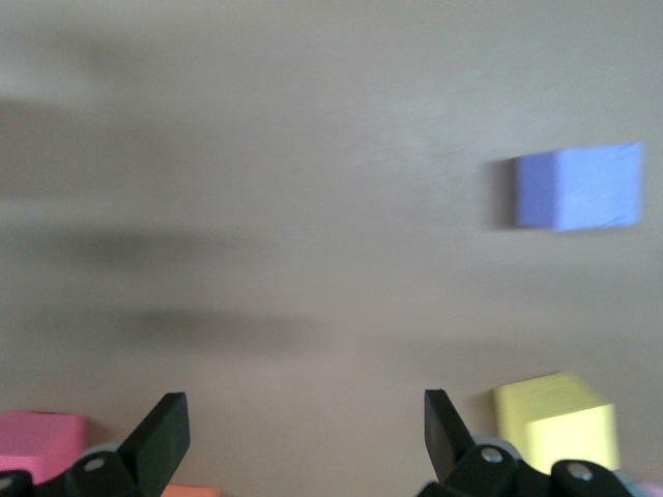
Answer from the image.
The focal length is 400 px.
Operator: alignment move for the red block at pixel (42, 444)?
A. left 22.1 cm / up 11.3 cm
B. right 22.1 cm / down 11.3 cm
C. left 22.1 cm / down 11.3 cm
D. right 22.1 cm / up 11.3 cm
Robot: C
Operator: Quick one: lateral offset from the jaws to the cube at pixel (572, 188)?
A. left 18.8 cm
B. right 18.8 cm
Robot: B
Operator: As viewed from the wrist camera, by how much is the cube at pixel (572, 188) above or below the gripper's line?
A. down 8.9 cm
B. up 8.9 cm
Robot: B
